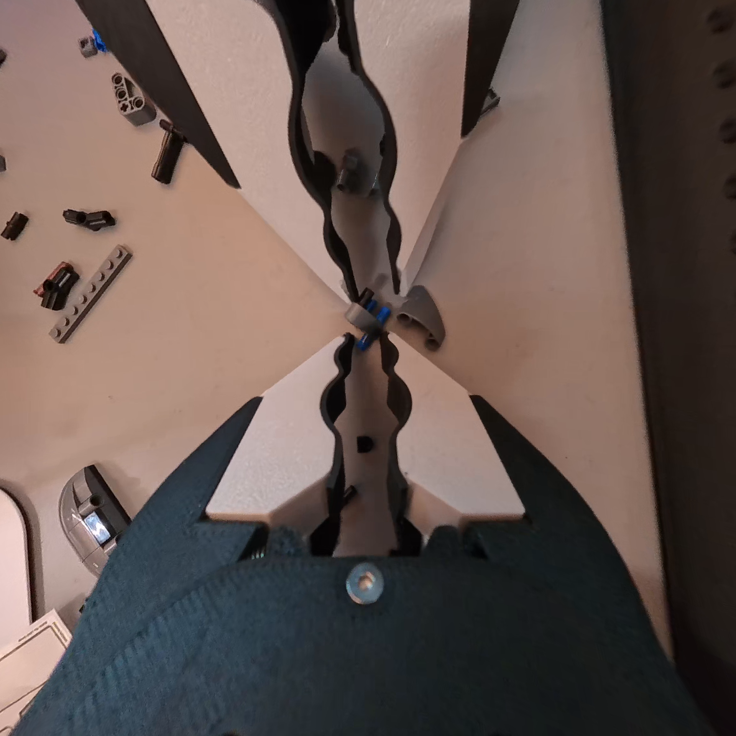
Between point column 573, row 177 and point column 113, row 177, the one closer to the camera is point column 573, row 177.
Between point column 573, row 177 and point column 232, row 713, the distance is 205 mm.
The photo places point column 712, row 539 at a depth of 124 mm.
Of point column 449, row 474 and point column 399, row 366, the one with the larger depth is point column 399, row 366.
